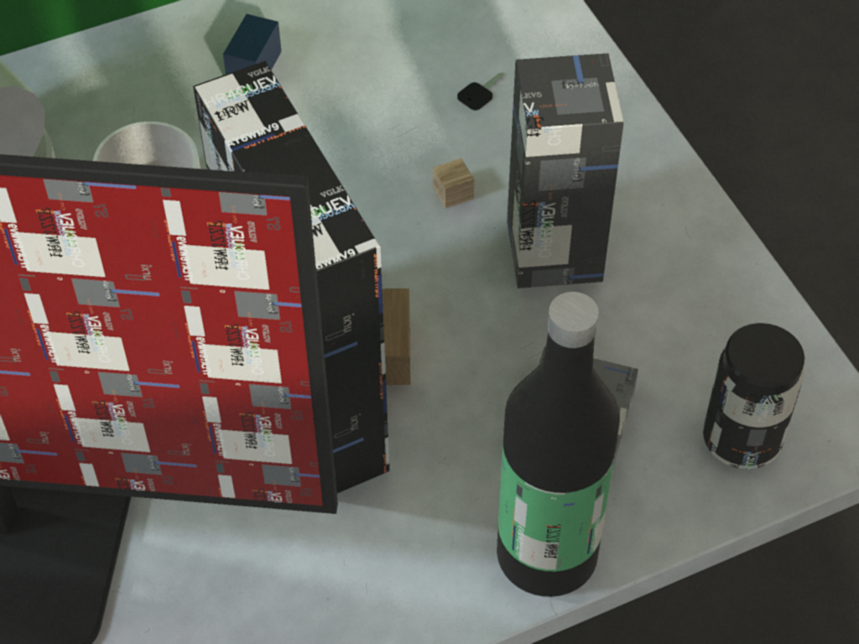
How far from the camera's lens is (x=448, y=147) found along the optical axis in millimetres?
1509

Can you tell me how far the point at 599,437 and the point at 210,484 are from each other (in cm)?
26.8

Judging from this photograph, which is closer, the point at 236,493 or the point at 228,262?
the point at 228,262

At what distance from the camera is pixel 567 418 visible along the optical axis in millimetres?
1078

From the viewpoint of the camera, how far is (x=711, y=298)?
1408 mm

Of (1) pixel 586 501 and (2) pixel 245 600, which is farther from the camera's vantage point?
(2) pixel 245 600

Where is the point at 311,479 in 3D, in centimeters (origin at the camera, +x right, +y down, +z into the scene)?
(-7.9, 10.5, 113.7)

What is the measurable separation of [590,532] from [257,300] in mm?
337

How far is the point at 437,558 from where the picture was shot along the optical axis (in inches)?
49.82

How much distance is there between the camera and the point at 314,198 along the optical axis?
1.109 meters

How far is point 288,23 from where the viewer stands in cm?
160.1

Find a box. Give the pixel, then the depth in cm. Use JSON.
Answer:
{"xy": [563, 168], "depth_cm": 129.7}

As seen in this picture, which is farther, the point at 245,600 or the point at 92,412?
the point at 245,600

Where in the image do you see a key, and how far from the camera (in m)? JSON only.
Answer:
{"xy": [478, 93], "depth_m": 1.543}

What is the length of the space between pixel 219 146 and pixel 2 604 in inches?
14.65

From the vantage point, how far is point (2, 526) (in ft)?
4.124

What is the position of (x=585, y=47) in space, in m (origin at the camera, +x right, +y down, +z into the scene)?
(0.146, -0.256, 1.582)

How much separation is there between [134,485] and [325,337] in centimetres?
17.1

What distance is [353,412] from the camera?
4.008ft
